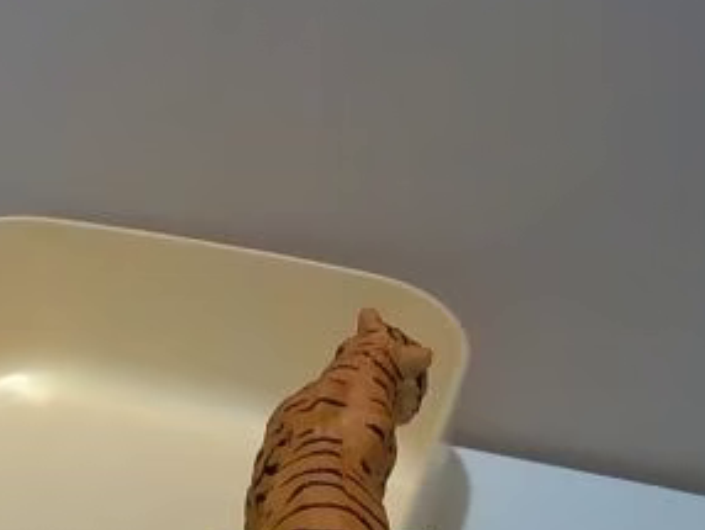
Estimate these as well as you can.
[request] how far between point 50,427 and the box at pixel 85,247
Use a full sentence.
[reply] The real-world distance between point 50,427 and the box at pixel 85,247 is approximately 0.081 metres.
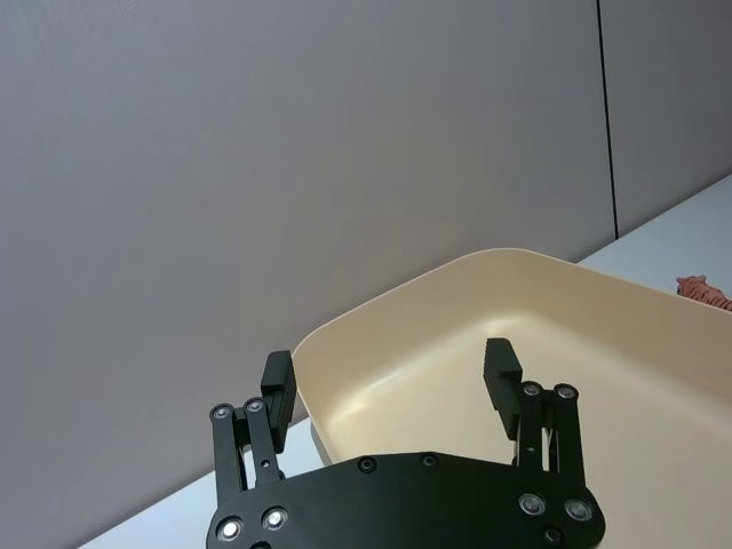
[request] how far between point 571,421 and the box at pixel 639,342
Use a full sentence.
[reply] The real-world distance between point 571,421 and the box at pixel 639,342 is approximately 0.236 metres.
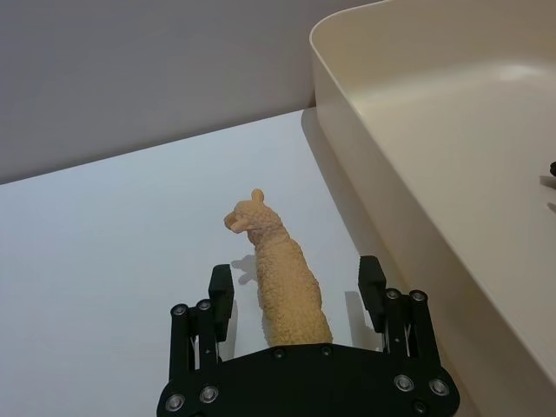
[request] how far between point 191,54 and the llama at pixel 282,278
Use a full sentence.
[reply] The real-world distance between point 191,54 and the llama at pixel 282,278 is approximately 0.180 metres.
